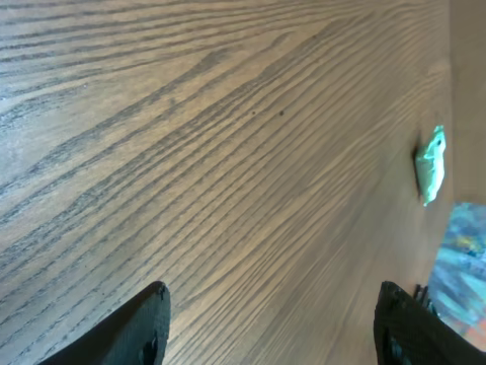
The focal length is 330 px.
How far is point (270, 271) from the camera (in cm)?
24.6
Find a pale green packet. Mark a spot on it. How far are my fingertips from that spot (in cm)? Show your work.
Where the fingertips would meet: pixel (263, 299), depth ≈ 9.5 cm
Pale green packet: pixel (429, 158), depth ≈ 52.7 cm
Ahead = object depth - fingertip depth = 52.7 - 9.5 = 43.2 cm
Right of the fingertips ≈ 26.2 cm
Down from the fingertips ≈ -7.3 cm
Straight-line distance = √(ahead² + right² + down²) = √(43.2² + 26.2² + (-7.3)²) = 51.0 cm
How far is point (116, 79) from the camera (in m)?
0.15
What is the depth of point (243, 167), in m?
0.21
